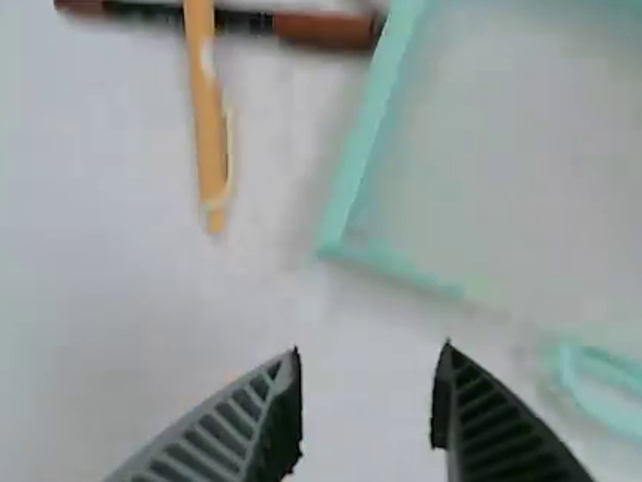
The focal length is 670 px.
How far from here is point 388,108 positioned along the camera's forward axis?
0.829 ft

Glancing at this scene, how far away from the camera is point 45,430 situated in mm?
326

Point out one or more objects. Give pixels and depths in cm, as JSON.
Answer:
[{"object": "brown pen", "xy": [211, 24], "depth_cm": 26.7}, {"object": "orange pen", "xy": [202, 71], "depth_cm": 26.8}]

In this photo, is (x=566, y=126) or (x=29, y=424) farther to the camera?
(x=29, y=424)

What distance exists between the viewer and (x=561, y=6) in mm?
230

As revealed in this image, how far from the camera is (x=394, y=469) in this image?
27.4 cm

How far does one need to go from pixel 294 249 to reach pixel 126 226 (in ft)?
0.251

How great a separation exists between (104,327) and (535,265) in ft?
0.616

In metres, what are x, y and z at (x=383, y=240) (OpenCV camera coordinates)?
(0.024, 0.000, 0.262)

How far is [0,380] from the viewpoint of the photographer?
0.329 metres

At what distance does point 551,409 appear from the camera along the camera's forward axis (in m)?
0.252

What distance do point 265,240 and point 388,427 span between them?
9.1cm

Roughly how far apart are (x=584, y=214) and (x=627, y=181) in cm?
1.8

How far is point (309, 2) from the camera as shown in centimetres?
25.5

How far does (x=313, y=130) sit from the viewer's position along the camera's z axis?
26.3cm

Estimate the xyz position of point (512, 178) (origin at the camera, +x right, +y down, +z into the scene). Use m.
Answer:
(0.069, -0.022, 0.243)
